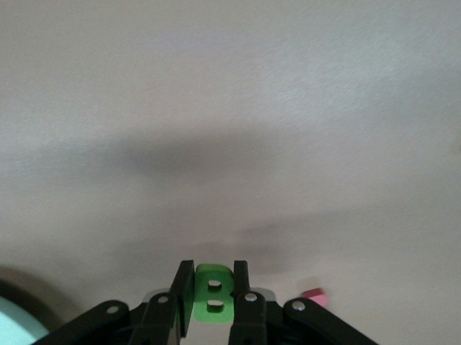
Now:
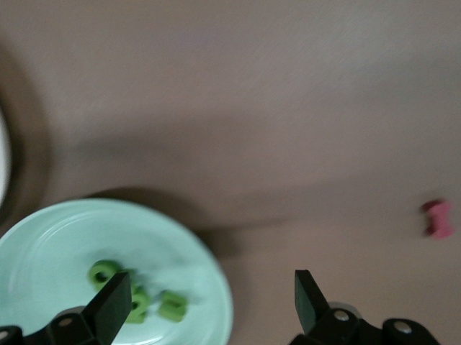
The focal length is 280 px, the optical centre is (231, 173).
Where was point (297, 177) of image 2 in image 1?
[133, 271]
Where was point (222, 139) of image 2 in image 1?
[52, 229]
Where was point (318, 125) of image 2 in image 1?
[150, 220]
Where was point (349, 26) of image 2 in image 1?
[172, 122]
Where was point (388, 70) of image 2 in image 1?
[219, 166]
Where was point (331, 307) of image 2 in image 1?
on the gripper
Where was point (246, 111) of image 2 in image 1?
[74, 202]
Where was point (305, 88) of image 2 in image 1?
[132, 182]
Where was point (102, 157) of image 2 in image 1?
out of view
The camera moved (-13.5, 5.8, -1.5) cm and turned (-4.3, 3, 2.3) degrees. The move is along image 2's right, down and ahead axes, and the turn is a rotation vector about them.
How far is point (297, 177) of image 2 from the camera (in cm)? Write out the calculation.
Same point in image 1: (133, 271)
Lens distortion: small
Corrected for the turn = (133, 271) rotated by (4.3, -3, -2.3) degrees = (122, 254)
Shift in x = 122 - 297 = -175 px
Pixels from centre = 122 - 231 = -109 px
Depth = (focal length * move right - pixels from centre * move ahead) / shift = (280 * (-13.5) - (-109) * (-1.5)) / (-175) = (-3780 - 163.5) / (-175) = -3943.5 / (-175) = 22.5 cm
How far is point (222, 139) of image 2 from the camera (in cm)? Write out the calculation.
Same point in image 1: (52, 229)
Lens distortion: small
Corrected for the turn = (52, 229) rotated by (4.3, -3, -2.3) degrees = (35, 217)
Shift in x = 35 - 222 = -187 px
Pixels from centre = 35 - 231 = -196 px
Depth = (focal length * move right - pixels from centre * move ahead) / shift = (280 * (-13.5) - (-196) * (-1.5)) / (-187) = (-3780 - 294) / (-187) = -4074 / (-187) = 21.8 cm
